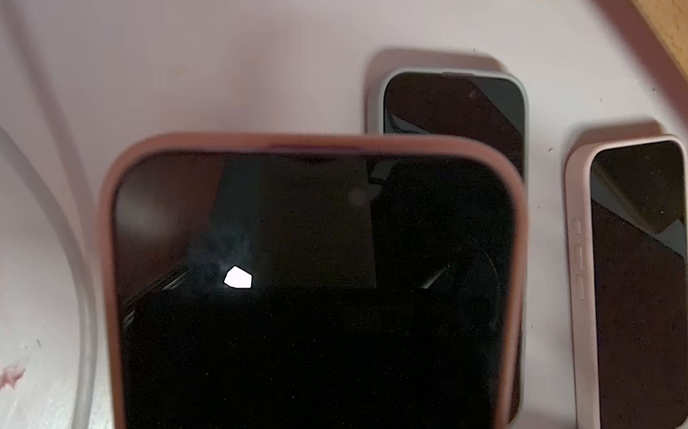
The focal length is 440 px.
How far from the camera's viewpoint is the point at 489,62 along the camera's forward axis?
0.209 m

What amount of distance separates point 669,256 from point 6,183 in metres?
0.304

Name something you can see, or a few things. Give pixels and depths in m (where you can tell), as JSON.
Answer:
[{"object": "charging cable", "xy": [85, 295]}, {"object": "phone", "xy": [310, 364]}, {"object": "wooden stand", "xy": [685, 28], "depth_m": 0.179}]

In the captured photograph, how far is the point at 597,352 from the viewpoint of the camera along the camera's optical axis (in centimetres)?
23.1

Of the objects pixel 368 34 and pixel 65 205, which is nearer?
pixel 65 205

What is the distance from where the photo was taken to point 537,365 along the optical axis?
228 millimetres

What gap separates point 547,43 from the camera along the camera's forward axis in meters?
0.222

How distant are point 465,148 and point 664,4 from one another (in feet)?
0.501

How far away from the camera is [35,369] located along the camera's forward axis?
0.440 ft

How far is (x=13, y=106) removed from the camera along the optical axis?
5.08 inches

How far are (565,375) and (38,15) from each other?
0.897 feet

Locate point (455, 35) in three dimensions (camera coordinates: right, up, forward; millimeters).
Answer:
(48, 74, 200)

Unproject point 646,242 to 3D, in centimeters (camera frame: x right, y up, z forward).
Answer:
(15.5, -1.4, 24.0)

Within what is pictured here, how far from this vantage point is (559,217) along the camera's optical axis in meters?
0.230

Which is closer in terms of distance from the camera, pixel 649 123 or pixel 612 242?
pixel 612 242

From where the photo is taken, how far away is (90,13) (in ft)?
0.451

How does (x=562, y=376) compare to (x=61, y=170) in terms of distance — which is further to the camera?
(x=562, y=376)

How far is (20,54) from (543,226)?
0.749 ft
